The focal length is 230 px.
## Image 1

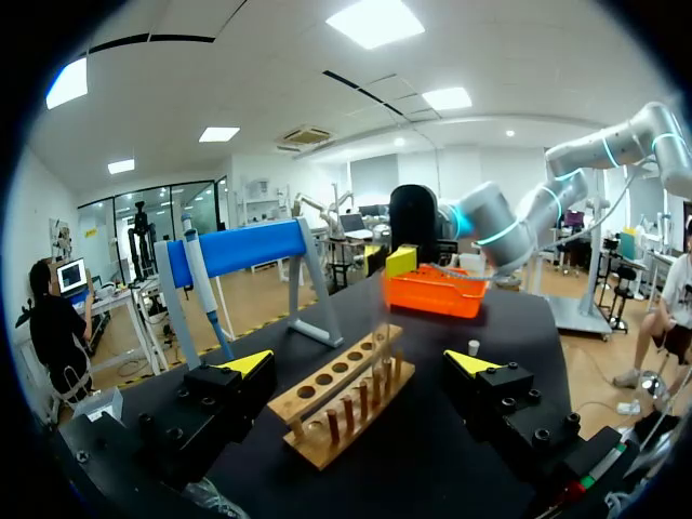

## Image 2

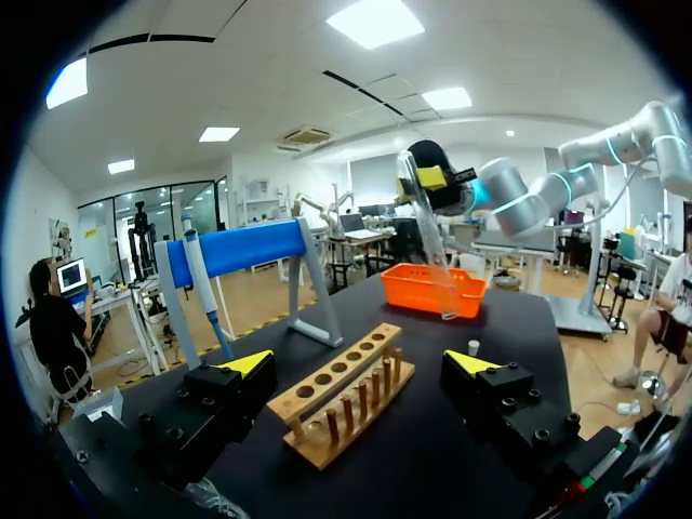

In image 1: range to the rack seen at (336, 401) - 0.30 metres
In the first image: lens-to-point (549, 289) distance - 2.29 metres
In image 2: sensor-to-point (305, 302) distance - 2.72 metres
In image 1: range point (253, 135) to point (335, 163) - 3.07 metres
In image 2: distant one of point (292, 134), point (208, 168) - point (208, 168)
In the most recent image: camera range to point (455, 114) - 2.83 metres
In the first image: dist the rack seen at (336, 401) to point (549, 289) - 3.29 metres
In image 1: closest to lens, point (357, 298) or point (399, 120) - point (357, 298)
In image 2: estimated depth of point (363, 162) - 5.71 metres
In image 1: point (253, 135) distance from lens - 3.26 metres
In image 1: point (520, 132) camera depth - 2.80 metres
